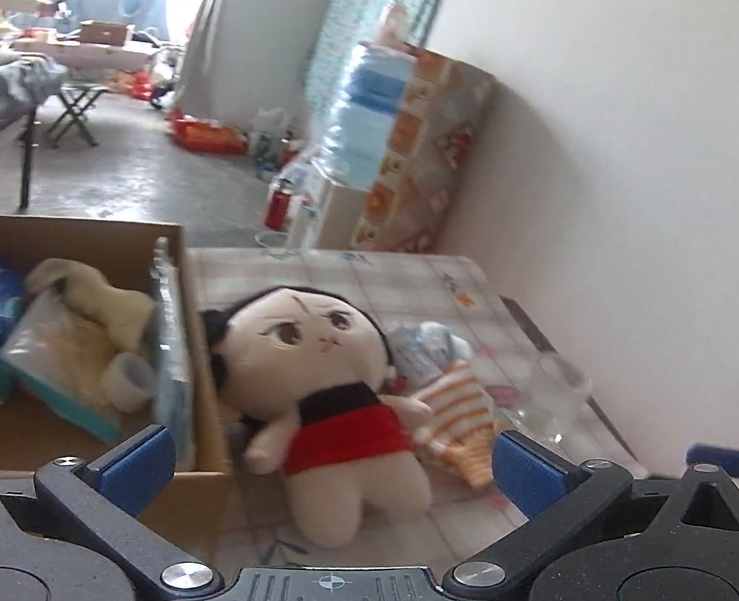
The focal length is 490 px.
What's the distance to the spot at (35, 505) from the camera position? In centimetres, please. Around 7.1cm
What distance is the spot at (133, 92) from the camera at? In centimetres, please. Around 302.2cm
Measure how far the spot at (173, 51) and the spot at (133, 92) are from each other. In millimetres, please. Around 418mm
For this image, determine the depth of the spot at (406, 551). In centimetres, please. Around 33.0cm
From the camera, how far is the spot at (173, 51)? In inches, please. Around 115.7in
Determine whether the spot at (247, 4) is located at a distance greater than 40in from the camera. Yes
